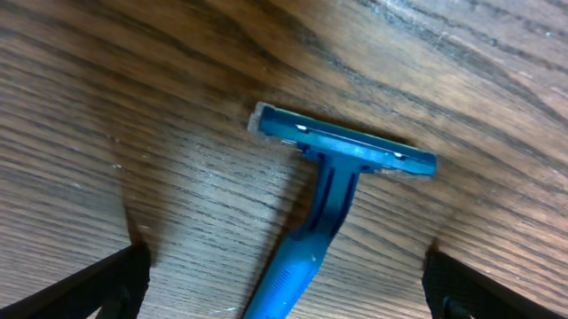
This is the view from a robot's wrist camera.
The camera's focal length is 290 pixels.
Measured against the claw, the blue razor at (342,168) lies right.
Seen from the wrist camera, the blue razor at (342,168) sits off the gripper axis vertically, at four centimetres up.
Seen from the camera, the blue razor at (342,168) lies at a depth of six centimetres.
